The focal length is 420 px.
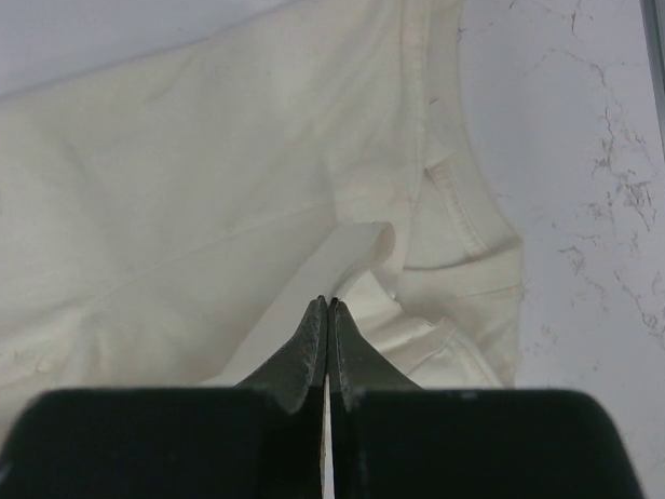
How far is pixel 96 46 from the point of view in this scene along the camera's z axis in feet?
0.701

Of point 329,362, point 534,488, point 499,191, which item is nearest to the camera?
point 534,488

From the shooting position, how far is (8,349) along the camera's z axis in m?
0.229

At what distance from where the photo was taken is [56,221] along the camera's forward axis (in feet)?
0.734

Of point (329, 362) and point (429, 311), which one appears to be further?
point (429, 311)

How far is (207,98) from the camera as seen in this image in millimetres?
223

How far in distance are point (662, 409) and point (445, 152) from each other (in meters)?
0.237

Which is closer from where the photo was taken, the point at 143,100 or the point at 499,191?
the point at 143,100

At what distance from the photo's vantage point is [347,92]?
0.231 meters

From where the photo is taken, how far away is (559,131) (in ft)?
0.815

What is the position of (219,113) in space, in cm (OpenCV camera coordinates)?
(-6.0, -7.2, 22.5)

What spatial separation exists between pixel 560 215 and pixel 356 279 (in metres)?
0.132

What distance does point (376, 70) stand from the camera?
0.758 ft

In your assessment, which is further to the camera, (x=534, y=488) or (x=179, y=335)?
(x=179, y=335)

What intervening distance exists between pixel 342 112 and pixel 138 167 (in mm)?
114

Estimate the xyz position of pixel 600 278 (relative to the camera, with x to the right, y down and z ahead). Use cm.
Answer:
(17.1, 1.8, 26.6)

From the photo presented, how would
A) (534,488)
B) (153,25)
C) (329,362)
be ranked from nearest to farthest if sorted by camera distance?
(534,488)
(329,362)
(153,25)

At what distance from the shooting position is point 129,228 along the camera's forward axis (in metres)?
0.228

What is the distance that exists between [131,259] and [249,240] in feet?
0.214

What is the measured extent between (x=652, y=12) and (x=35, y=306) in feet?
1.274

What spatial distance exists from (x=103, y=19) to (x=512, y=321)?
0.284 m

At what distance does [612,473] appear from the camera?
0.097ft

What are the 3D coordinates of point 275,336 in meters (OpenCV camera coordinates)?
(-0.033, 0.051, 0.246)
